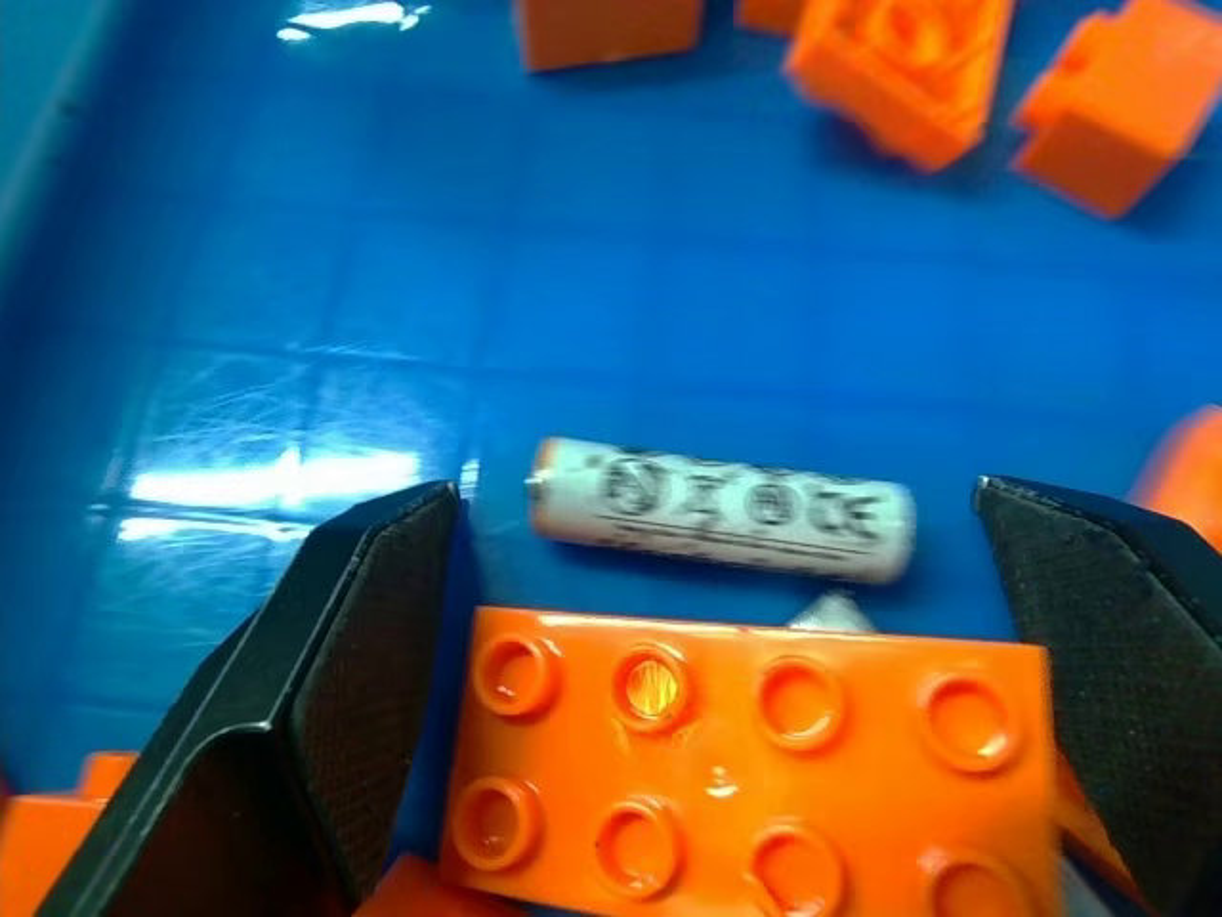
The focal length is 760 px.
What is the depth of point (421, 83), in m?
0.131
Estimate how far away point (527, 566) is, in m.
0.103
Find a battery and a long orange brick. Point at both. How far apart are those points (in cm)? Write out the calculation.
Battery: at (720, 512), depth: about 9.5 cm
Long orange brick: at (753, 767), depth: about 7.7 cm
Offset across the image: about 2.5 cm
Depth offset = 9.5 - 7.7 = 1.8 cm
Total distance = sqrt(offset across the image^2 + depth offset^2) = sqrt(2.5^2 + 1.8^2) = 3.1 cm
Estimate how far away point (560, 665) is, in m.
0.083
